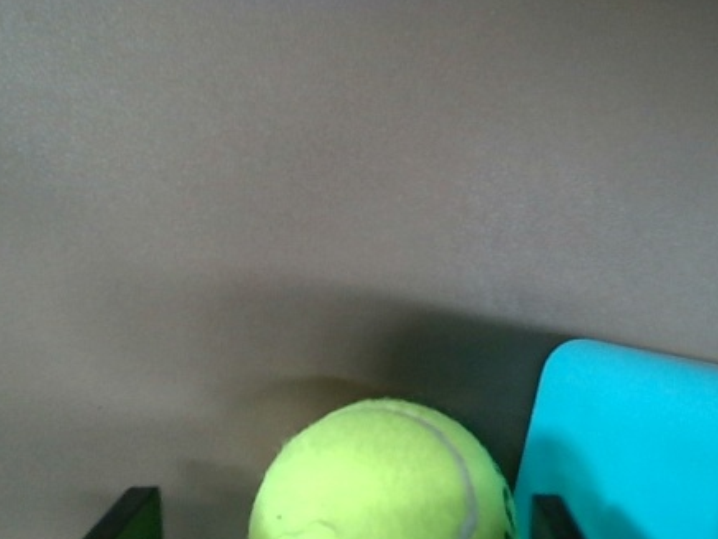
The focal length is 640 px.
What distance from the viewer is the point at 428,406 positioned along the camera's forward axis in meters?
0.189

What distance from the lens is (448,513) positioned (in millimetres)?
135

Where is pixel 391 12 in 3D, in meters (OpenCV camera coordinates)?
(0.009, -0.071, 0.177)

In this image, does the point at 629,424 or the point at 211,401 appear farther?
the point at 211,401

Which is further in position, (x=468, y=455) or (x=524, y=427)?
(x=524, y=427)

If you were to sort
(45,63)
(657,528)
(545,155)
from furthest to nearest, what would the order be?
(545,155) > (45,63) > (657,528)

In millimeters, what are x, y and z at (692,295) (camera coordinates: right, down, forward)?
(111, 9, 206)

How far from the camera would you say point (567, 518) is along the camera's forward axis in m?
0.130

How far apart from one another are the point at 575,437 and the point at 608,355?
24 millimetres

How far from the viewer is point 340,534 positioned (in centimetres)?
13.3

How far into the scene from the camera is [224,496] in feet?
0.583

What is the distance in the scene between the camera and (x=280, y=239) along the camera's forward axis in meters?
0.176

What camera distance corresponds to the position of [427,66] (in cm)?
18.1

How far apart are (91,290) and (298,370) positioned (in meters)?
0.058

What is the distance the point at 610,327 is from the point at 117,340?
147mm

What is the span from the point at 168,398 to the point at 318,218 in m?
0.063

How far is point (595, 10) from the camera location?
0.626 feet
